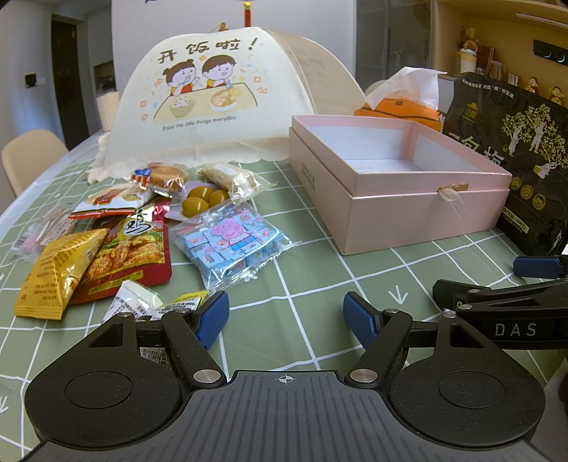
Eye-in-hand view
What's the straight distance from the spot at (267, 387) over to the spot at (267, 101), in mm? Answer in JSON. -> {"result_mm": 384}
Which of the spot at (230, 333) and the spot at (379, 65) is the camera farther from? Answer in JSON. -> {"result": "spot at (379, 65)"}
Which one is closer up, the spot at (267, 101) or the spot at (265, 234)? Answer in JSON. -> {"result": "spot at (265, 234)"}
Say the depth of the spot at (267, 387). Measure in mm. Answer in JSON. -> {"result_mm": 57}
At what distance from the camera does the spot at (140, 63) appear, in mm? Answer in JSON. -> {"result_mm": 347}
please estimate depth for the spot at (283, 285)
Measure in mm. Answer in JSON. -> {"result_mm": 177}
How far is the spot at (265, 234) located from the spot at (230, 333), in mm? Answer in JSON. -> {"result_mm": 81}
